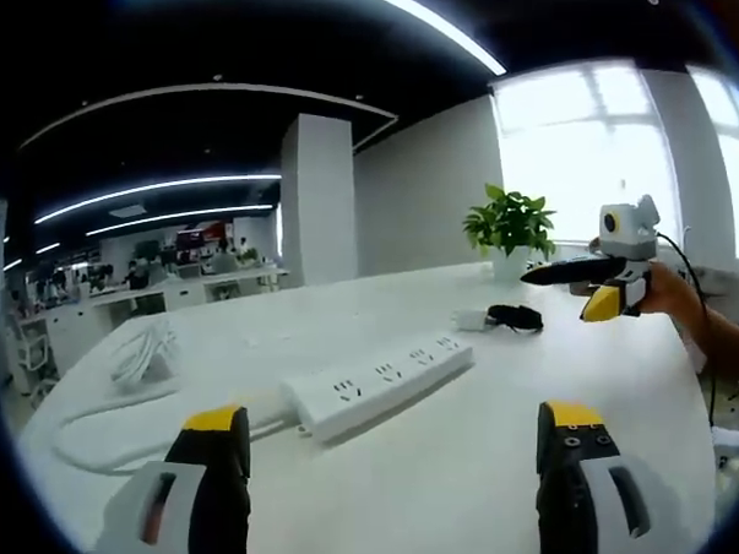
Input: please estimate depth for the power strip at (x=378, y=384)
A: 11.6 centimetres
B: 21.2 centimetres
Output: B: 21.2 centimetres
Input: From the camera, how far is point (x=460, y=207)?
A: 253.4 centimetres
B: 44.6 centimetres
C: 79.5 centimetres
D: 142.0 centimetres
Output: A: 253.4 centimetres
Input: Check whether the distance from the camera to point (x=539, y=233) is below 40 centimetres.
A: Yes
B: No
Output: B: No
Input: Depth estimate for point (x=538, y=246), please.
A: 51.4 centimetres
B: 33.1 centimetres
C: 79.7 centimetres
Output: C: 79.7 centimetres
Input: Next, the distance between the power strip at (x=378, y=384) and point (x=460, y=207).
A: 74.8 centimetres
B: 140.4 centimetres
C: 263.5 centimetres
Output: C: 263.5 centimetres
Input: the camera and point (x=336, y=313) more than 100 centimetres apart?
A: No
B: Yes
Output: A: No
Input: What's the range from the camera to point (x=471, y=460)?
A: 6.3 centimetres
B: 13.2 centimetres
C: 56.9 centimetres
D: 27.4 centimetres
Output: B: 13.2 centimetres
